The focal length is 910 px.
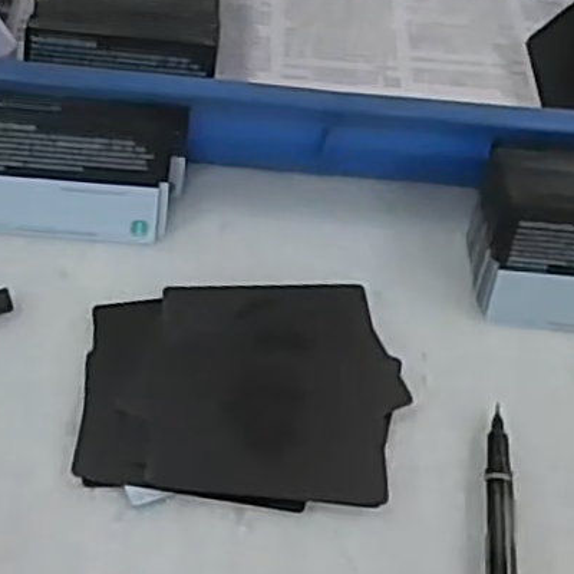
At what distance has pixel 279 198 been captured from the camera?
16.36 inches

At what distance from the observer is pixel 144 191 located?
0.387m

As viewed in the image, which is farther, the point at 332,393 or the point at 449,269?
the point at 449,269

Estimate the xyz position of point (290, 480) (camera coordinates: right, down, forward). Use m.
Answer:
(0.000, 0.069, 0.352)

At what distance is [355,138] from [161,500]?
0.557ft

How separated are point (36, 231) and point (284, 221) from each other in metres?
0.109

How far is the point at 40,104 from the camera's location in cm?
36.3

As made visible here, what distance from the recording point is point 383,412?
369 mm

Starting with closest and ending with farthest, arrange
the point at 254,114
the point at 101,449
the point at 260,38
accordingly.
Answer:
the point at 101,449 → the point at 254,114 → the point at 260,38

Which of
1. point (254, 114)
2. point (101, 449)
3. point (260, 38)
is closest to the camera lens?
point (101, 449)

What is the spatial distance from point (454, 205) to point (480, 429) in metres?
0.108

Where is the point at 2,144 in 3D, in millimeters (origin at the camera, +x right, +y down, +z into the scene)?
(-119, -59, 369)

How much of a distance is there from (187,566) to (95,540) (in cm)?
3.3

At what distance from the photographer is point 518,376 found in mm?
390

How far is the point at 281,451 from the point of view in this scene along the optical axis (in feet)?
1.166

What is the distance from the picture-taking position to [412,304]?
39.9 cm

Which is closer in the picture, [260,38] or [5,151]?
[5,151]

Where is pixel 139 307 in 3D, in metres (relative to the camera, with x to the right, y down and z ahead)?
(-0.061, 0.008, 0.376)

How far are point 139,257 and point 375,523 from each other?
138 mm

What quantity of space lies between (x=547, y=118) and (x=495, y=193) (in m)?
0.041

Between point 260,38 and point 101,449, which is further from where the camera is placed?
point 260,38

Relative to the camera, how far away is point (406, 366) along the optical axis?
38.4cm

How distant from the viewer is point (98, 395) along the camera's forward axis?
354 millimetres
